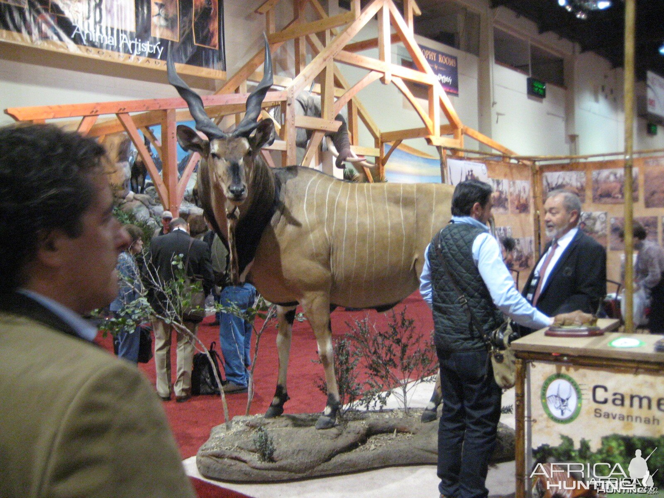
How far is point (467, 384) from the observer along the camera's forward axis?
9.79 feet

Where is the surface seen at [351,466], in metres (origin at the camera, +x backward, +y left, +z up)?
(-3.81, -0.12, -1.40)

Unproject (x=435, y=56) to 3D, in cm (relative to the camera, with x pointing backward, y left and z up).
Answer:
(-1527, -268, 496)

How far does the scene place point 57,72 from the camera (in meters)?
8.84

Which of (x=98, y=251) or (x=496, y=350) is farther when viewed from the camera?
(x=496, y=350)

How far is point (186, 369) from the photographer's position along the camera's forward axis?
17.7 ft

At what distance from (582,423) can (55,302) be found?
6.99 ft

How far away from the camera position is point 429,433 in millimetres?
4102

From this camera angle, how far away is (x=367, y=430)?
13.5 ft

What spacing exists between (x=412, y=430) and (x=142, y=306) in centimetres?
220

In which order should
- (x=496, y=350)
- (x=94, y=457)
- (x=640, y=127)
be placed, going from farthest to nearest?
(x=640, y=127), (x=496, y=350), (x=94, y=457)

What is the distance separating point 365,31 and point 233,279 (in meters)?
11.1

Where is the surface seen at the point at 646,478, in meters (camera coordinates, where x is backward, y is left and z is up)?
(-2.20, -1.17, -0.85)

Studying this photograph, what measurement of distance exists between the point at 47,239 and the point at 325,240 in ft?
10.2

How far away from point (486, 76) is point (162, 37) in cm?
989

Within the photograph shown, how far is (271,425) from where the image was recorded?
408 centimetres

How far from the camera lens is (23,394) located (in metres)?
0.75

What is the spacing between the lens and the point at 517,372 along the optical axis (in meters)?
2.50

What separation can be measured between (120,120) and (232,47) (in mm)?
4721

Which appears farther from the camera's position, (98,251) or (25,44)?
(25,44)

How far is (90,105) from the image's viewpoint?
22.0ft

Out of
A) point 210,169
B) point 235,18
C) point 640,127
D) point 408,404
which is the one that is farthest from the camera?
point 640,127

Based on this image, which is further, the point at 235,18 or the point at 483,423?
the point at 235,18
